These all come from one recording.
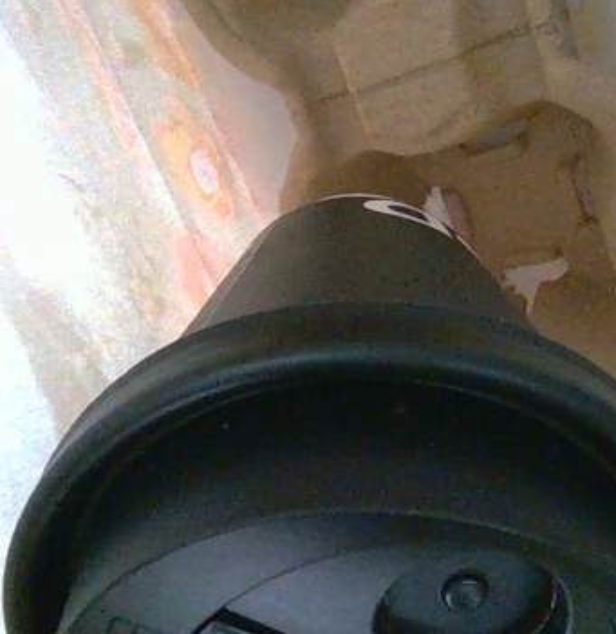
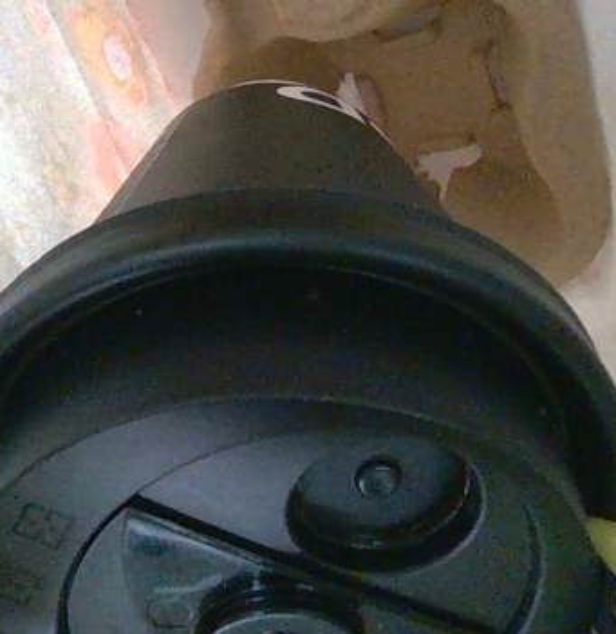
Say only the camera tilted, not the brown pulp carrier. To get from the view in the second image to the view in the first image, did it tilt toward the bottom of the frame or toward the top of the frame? toward the top of the frame
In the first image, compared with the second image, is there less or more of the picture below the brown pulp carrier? less
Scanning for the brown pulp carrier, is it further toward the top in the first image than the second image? no
